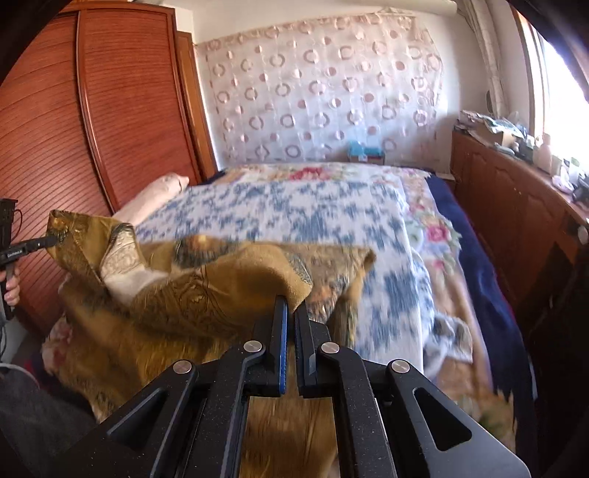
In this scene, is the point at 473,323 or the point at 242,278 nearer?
the point at 242,278

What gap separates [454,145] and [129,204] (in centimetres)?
233.3

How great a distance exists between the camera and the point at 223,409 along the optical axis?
0.05 m

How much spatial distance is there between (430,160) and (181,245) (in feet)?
7.24

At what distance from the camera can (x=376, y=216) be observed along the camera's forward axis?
13.62 inches

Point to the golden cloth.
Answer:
(177, 294)

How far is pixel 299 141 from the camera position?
204.5 centimetres

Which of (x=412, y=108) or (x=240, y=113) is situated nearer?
(x=412, y=108)

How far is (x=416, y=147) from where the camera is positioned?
5.580 ft

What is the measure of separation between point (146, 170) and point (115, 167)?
210 millimetres

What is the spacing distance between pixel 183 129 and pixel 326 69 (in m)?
1.34

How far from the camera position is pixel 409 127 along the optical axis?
1.62 metres

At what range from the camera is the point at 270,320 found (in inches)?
3.90

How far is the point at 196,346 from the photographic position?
0.604ft

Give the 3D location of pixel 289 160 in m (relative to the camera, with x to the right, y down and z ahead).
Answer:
(0.013, -0.842, 2.187)

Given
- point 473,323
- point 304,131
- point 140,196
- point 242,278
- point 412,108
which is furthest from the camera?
point 304,131

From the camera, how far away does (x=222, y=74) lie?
1.76 m

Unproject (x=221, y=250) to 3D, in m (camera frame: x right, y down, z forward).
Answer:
(-0.085, 0.009, 0.278)
